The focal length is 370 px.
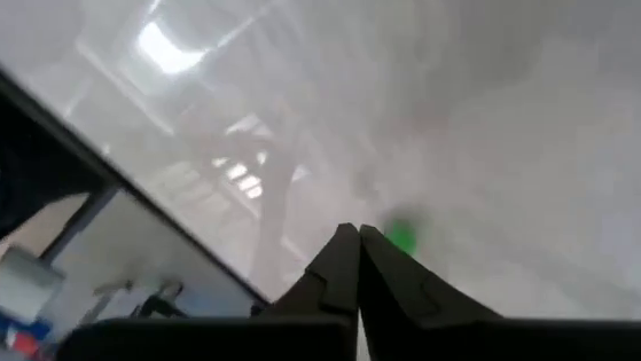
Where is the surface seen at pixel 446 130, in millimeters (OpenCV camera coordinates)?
(35, -14, 105)

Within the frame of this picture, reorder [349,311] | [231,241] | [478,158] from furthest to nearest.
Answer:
[231,241], [478,158], [349,311]

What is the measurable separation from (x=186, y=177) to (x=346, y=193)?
63mm

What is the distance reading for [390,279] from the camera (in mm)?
73

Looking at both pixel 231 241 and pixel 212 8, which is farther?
pixel 231 241

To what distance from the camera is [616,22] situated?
76 mm

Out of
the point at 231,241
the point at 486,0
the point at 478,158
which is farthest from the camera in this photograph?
the point at 231,241

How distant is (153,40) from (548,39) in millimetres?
105

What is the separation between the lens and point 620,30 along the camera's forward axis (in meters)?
0.08

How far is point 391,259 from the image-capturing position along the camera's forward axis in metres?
0.08

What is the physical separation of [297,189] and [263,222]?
2.6 centimetres

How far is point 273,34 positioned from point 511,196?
83 millimetres

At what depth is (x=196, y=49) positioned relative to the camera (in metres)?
0.11

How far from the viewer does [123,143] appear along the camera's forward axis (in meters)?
0.15

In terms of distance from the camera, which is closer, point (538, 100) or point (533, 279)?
point (538, 100)

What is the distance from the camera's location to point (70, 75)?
0.13m

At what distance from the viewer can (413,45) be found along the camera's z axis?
3.63 inches

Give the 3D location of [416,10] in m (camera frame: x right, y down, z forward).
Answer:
(0.022, -0.040, 0.086)

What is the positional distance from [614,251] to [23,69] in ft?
0.70

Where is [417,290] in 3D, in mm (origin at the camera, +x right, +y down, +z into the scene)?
(18, 20, 68)

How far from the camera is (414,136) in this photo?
11.0 cm

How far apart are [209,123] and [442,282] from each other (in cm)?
8.8
